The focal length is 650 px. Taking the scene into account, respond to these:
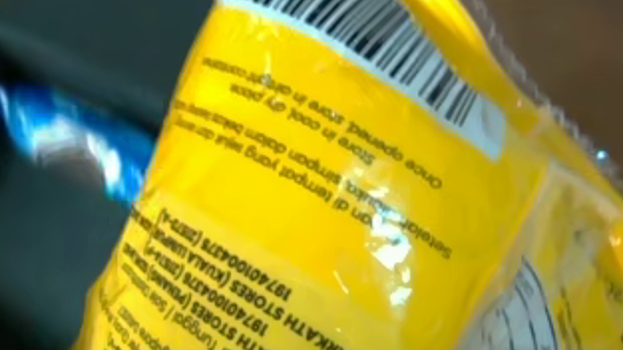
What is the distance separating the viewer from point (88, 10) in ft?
1.094

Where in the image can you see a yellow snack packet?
(393, 229)

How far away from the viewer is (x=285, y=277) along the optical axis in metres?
0.066

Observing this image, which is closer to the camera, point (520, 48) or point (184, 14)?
point (184, 14)

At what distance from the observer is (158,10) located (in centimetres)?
34.5

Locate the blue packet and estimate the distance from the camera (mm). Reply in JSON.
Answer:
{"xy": [72, 140], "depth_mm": 340}

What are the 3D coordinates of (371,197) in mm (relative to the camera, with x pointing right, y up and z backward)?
(6, -2, -67)

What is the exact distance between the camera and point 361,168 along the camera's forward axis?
2.66 inches

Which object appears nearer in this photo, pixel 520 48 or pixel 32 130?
pixel 32 130

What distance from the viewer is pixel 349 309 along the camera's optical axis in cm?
6.4

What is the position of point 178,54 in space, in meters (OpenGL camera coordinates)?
(-0.068, 0.061, -0.331)

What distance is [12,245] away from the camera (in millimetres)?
375

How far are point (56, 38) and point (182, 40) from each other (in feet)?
0.203

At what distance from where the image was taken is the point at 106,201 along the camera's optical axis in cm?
38.1

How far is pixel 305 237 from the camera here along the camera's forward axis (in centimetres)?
6.6

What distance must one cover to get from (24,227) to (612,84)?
0.369 metres

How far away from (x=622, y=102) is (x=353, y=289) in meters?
0.395
